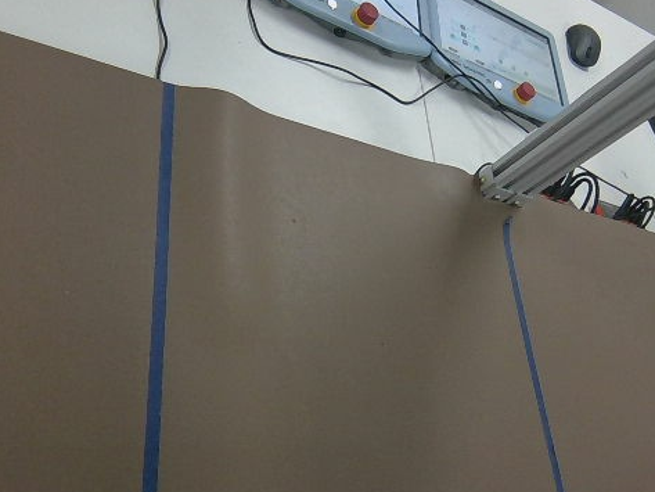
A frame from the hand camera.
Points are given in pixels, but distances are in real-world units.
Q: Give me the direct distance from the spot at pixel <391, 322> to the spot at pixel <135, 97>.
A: I'd say 11.9 inches.
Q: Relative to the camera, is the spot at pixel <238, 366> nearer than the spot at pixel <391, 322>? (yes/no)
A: Yes
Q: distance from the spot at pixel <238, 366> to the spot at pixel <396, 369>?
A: approx 6.0 inches
